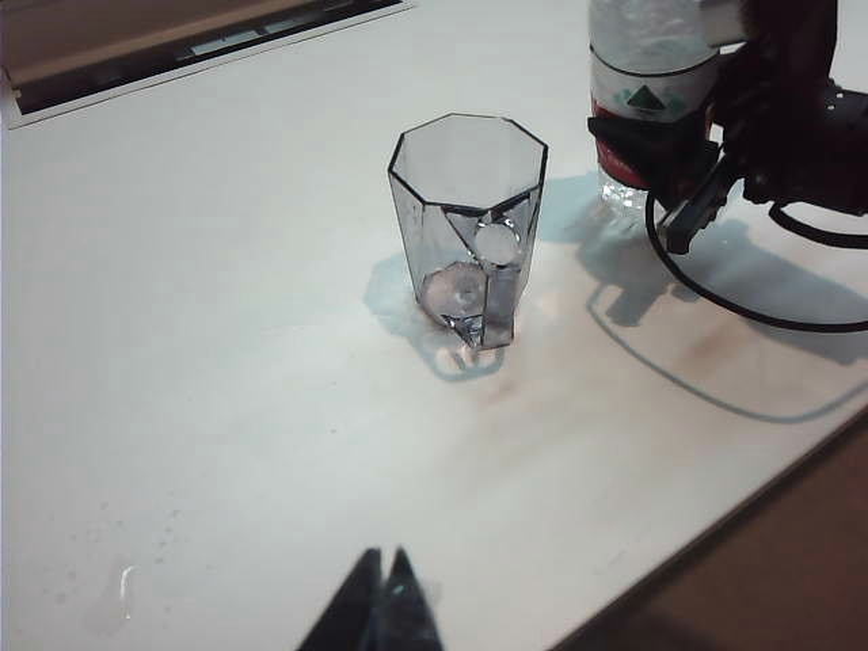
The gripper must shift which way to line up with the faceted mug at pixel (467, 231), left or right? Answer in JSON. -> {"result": "right"}
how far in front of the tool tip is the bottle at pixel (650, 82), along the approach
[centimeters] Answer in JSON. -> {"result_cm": 27.7}
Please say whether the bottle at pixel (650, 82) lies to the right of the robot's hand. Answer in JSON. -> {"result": true}
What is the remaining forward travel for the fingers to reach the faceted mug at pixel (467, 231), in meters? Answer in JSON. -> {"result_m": 0.205}
